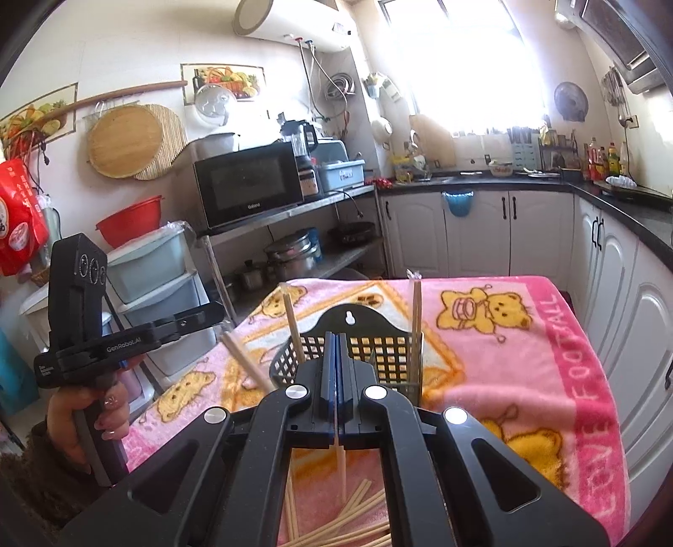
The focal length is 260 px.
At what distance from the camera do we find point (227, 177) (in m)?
0.827

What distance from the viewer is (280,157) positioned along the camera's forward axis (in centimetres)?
90.5

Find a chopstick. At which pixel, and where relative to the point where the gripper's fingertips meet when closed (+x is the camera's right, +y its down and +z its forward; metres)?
[342,463], offset (0.009, 0.184, 0.118)

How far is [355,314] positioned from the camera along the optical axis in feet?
1.003

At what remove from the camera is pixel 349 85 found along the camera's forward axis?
1539 mm

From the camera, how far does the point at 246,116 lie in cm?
122.8

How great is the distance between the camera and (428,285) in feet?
2.077

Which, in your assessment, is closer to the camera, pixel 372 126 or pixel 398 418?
pixel 398 418

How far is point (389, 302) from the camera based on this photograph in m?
0.604

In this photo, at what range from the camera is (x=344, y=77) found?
59.60 inches

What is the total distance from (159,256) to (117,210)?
0.424 m

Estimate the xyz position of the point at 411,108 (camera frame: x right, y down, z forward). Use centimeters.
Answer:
(63.2, -137.2, 170.7)

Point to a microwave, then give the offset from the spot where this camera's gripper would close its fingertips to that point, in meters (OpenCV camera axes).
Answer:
(248,185), offset (-0.315, -0.373, 0.747)

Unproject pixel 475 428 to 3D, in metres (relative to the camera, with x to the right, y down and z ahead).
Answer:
(0.042, 0.044, 0.058)

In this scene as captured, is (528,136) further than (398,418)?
Yes

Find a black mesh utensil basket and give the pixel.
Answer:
(379,349)

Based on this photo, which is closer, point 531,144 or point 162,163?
point 162,163

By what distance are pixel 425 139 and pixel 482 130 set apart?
0.480 metres

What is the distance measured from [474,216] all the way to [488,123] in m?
0.891

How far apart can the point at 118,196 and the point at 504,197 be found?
1892 mm
